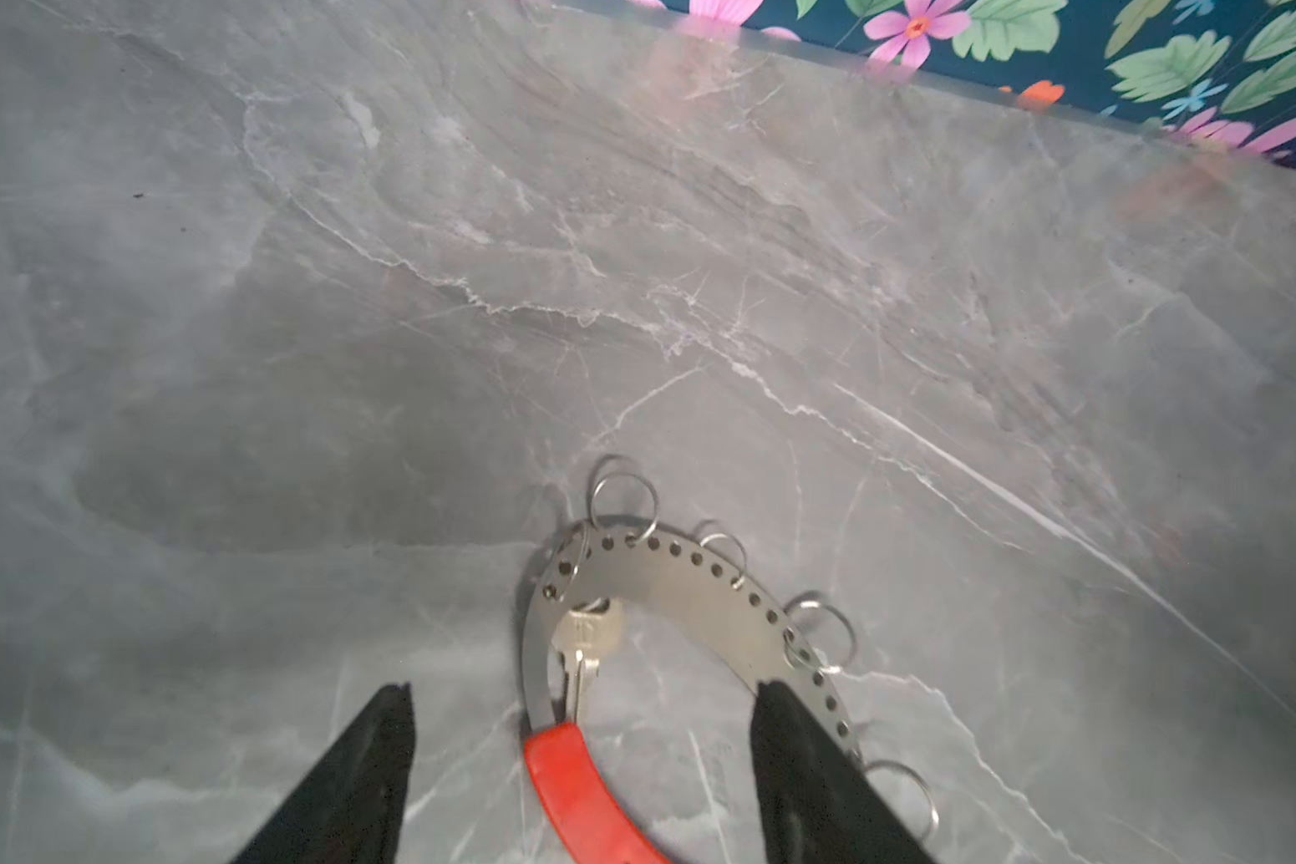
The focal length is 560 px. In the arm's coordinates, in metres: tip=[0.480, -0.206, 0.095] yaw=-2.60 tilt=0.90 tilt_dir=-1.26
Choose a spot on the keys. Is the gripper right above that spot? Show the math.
Keys: pixel (581, 648)
Going straight down, the gripper lands at: (507, 692)
Error right in the picture ≈ 0.022 m
Error up in the picture ≈ 0.011 m
Picture right, in the arm's axes = (cos(yaw), sin(yaw)) = (cos(-2.60), sin(-2.60)) = (-0.857, -0.516)
Picture up, in the arm's axes = (-sin(yaw), cos(yaw)) = (0.516, -0.857)
Move = error right × picture right + error up × picture up = 0.022 × (-0.857, -0.516) + 0.011 × (0.516, -0.857) = (-0.013, -0.021) m
Target = tip + move = (0.480, -0.206) + (-0.013, -0.021) = (0.467, -0.227) m
Length of the move = √((-0.013)² + (-0.021)²) = 0.025 m
Lined up (within 0.02 m)? 0.025 ≥ 0.02, so no
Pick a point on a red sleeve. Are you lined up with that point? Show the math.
Red sleeve: pixel (592, 809)
Going straight down, the gripper lands at: (507, 692)
Error right in the picture ≈ 0.024 m
Error up in the picture ≈ -0.027 m
Picture right, in the arm's axes = (cos(yaw), sin(yaw)) = (cos(-2.60), sin(-2.60)) = (-0.857, -0.516)
Picture up, in the arm's axes = (-sin(yaw), cos(yaw)) = (0.516, -0.857)
Move = error right × picture right + error up × picture up = 0.024 × (-0.857, -0.516) + (-0.027) × (0.516, -0.857) = (-0.035, 0.011) m
Target = tip + move = (0.480, -0.206) + (-0.035, 0.011) = (0.445, -0.195) m
Length of the move = √((-0.035)² + 0.011²) = 0.037 m
Lined up (within 0.02 m)? 0.037 ≥ 0.02, so no
